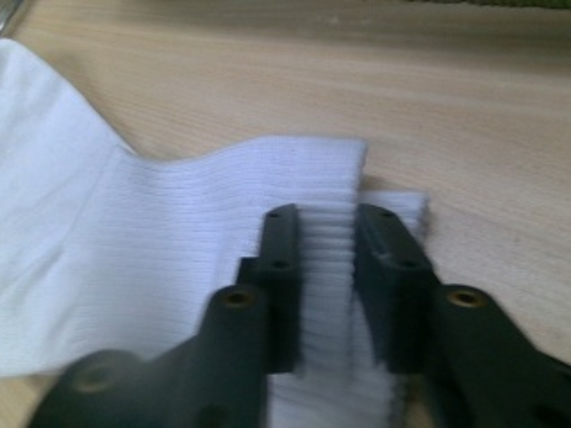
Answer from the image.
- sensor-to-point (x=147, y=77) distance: 18.5 cm
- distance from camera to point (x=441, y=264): 10.6 cm
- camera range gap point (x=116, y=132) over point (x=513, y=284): 8.2 cm
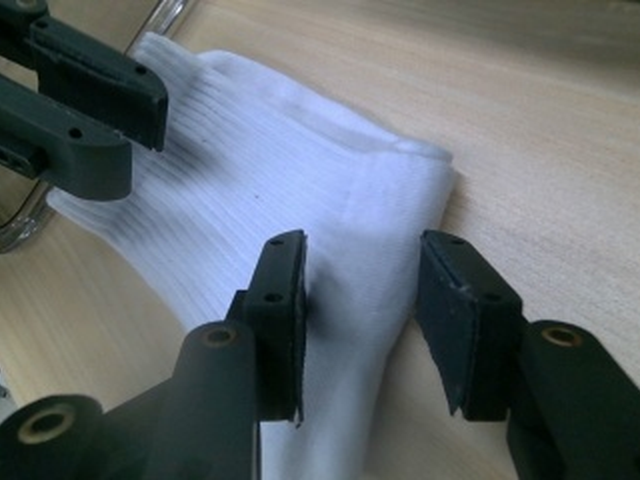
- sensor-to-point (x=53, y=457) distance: 4.8 cm
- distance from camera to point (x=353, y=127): 14.0 cm
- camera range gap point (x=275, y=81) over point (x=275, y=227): 3.3 cm
